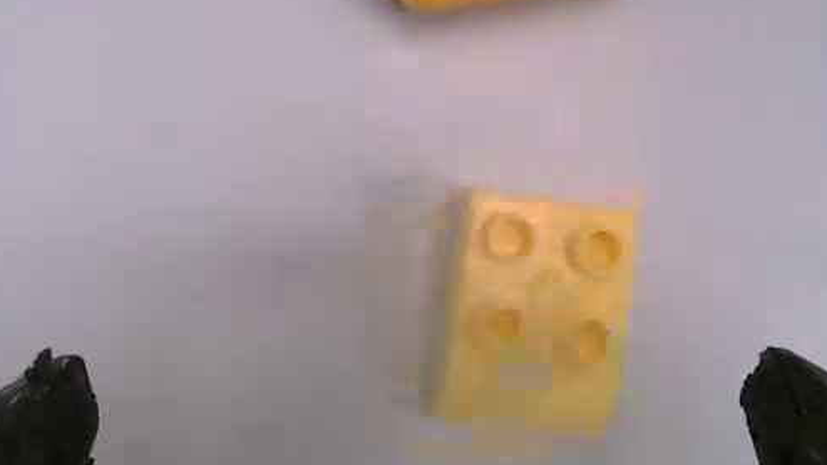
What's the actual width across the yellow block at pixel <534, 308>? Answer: 1.3 in
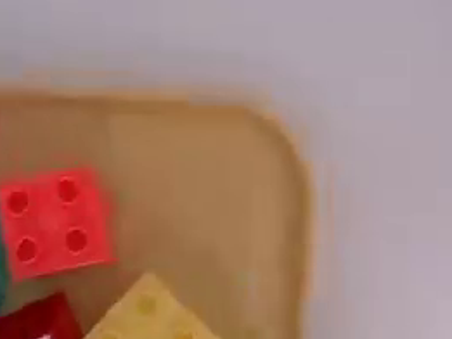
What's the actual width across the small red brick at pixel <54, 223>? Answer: 1.4 in
